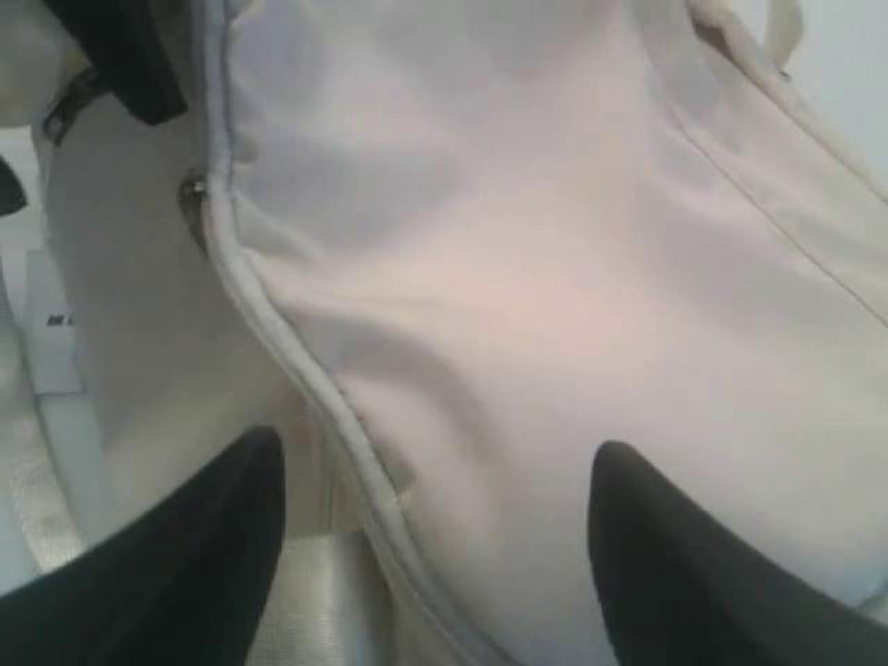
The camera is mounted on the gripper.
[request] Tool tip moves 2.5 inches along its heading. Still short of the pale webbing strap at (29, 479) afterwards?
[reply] Yes.
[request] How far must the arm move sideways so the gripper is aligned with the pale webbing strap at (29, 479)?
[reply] Left by 6.8 inches.
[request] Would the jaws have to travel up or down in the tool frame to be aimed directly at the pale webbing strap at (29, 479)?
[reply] Down.
